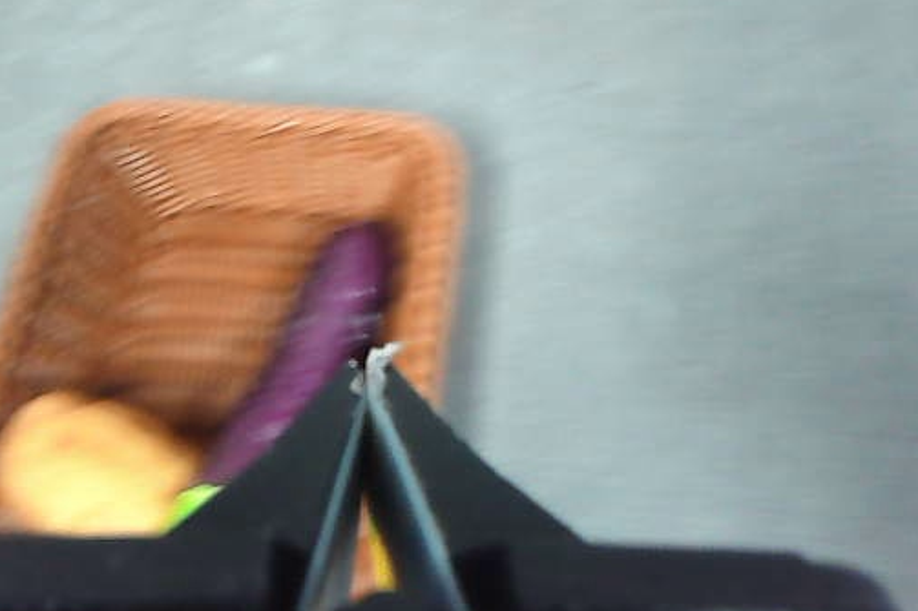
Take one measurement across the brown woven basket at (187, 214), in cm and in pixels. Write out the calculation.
Actual size ≈ 16.4 cm
Edges: (117, 103), (212, 428)
Size in the image = √((212 - 117)² + (428 - 103)²) = 339 px
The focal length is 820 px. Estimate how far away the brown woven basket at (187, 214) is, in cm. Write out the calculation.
Depth = focal length · actual size / size in the image = 820 · 16.4 / 339 = 39.7 cm
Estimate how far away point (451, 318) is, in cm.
41.2
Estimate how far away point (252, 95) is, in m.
0.479
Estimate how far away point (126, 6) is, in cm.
51.3
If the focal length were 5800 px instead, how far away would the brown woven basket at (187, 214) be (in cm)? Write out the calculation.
Depth = focal length · actual size / size in the image = 5800 · 16.4 / 339 = 280.6 cm
